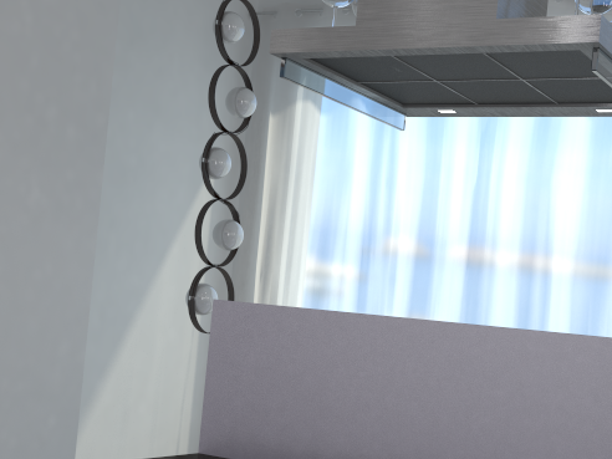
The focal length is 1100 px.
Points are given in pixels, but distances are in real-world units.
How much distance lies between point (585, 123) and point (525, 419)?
10.8 feet

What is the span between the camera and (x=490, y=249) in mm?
5938

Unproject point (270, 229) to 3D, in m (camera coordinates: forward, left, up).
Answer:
(6.63, 0.21, 0.00)

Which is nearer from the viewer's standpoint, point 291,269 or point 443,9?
point 443,9

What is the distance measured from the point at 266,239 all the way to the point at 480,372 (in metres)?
3.95

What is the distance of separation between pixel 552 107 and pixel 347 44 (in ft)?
2.75

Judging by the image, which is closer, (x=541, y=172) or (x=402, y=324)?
(x=402, y=324)

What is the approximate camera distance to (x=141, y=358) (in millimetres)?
6144

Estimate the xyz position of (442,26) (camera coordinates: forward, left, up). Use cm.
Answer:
(299, -37, 54)

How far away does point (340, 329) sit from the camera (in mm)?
2970

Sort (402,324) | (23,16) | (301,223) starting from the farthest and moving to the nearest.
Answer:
(301,223) > (23,16) > (402,324)

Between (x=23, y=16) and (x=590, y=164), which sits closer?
(x=23, y=16)

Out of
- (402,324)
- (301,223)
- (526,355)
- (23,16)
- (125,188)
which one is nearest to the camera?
(526,355)

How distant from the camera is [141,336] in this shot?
6.14 metres

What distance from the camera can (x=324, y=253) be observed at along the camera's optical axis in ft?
21.2

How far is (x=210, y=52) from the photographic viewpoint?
658cm

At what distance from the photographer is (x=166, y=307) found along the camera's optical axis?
632cm

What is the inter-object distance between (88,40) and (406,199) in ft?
7.61

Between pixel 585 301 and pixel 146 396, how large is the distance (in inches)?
97.4

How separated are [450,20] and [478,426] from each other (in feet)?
3.54

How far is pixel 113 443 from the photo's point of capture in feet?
19.6

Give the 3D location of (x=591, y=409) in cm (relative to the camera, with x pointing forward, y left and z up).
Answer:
(259, -68, -43)

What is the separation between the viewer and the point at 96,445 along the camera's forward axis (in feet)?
19.2
